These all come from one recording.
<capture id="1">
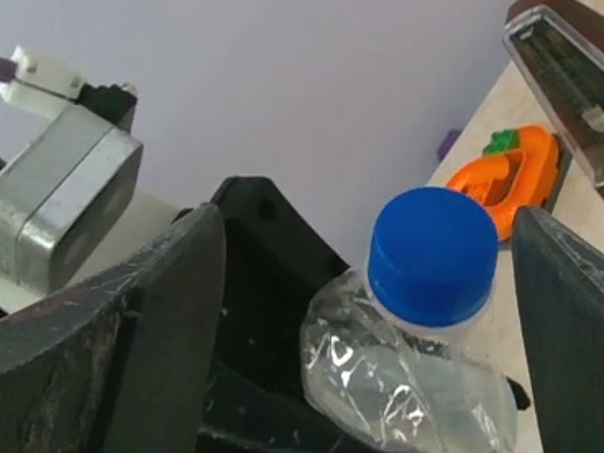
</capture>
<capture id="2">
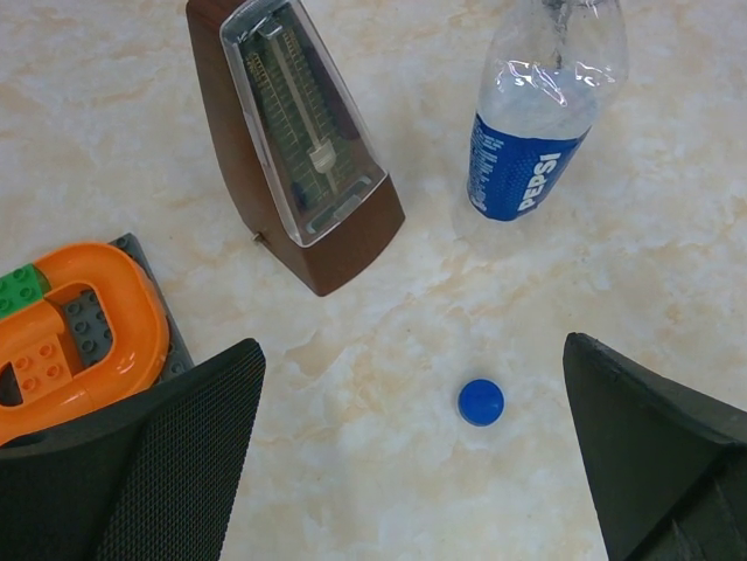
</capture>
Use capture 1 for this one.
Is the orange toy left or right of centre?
Right
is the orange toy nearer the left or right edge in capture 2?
Left
